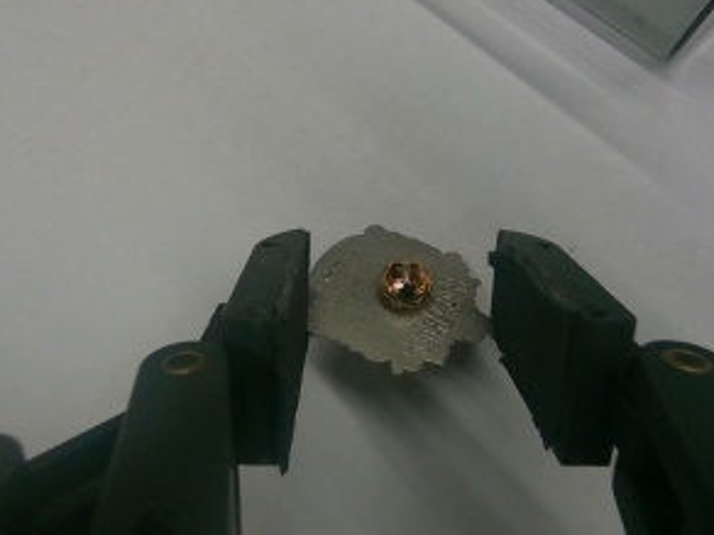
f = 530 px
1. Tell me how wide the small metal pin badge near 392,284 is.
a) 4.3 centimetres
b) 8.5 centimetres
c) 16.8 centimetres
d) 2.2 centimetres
d)
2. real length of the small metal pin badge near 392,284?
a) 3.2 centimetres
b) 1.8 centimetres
a)
